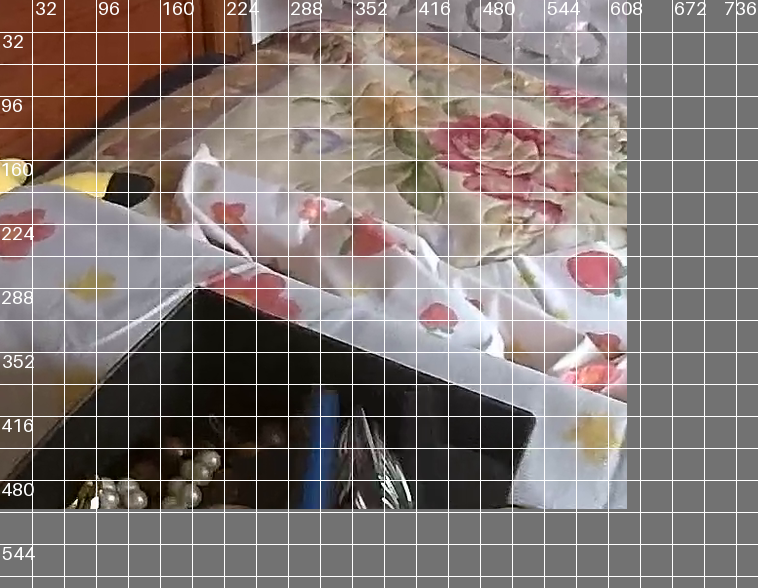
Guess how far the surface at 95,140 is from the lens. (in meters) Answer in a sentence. The surface at 95,140 appears at a camera distance of 0.913 m.
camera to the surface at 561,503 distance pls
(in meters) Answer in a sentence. The estimated depth of the surface at 561,503 from the camera is 0.197 m.
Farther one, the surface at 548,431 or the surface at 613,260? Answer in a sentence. Seen from the camera, of the surface at 548,431 and the surface at 613,260 the further one is the surface at 613,260.
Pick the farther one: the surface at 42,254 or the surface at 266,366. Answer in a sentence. Comparing how far the surface at 42,254 and the surface at 266,366 are from the camera, the farther is the surface at 42,254.
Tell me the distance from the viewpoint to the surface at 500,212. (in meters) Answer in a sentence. The surface at 500,212 sits 0.803 m from the camera.
